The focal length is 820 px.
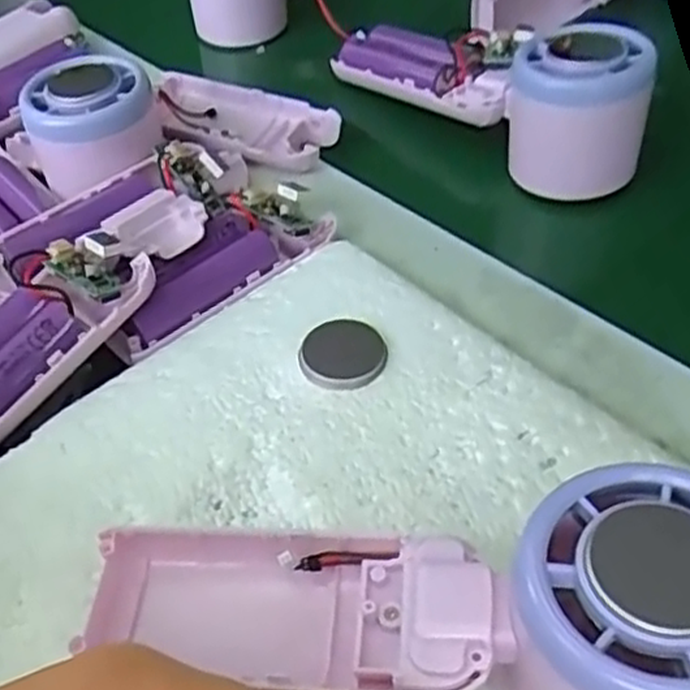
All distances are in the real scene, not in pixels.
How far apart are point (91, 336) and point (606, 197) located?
23.4 centimetres

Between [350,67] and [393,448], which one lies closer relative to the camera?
[393,448]

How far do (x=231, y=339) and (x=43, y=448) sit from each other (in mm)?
76

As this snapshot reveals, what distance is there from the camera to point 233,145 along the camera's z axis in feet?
1.277

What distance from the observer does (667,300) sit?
0.599 meters

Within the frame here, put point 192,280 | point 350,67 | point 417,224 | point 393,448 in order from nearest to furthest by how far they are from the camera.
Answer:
point 393,448, point 192,280, point 417,224, point 350,67

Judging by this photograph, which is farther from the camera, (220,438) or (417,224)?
(417,224)

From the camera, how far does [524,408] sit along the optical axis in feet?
0.892

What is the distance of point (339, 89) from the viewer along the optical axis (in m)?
0.461

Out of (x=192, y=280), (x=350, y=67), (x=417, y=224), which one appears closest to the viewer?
(x=192, y=280)

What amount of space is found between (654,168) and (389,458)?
0.206m

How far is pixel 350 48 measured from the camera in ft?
1.423

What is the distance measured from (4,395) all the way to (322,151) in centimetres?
18.9

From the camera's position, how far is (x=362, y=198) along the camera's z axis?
36.9cm

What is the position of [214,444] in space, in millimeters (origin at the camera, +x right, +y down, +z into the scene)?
(-43, 33, 265)

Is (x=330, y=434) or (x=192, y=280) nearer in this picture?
(x=330, y=434)

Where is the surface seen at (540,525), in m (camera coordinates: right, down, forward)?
(0.043, 0.040, 0.182)

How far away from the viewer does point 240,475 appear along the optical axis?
260mm

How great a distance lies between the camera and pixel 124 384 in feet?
0.946

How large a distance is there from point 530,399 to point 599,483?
90mm

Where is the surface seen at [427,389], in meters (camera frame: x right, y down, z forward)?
(0.028, 0.015, 0.278)

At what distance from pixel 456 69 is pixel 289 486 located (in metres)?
0.234

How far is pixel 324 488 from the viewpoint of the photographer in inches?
10.03
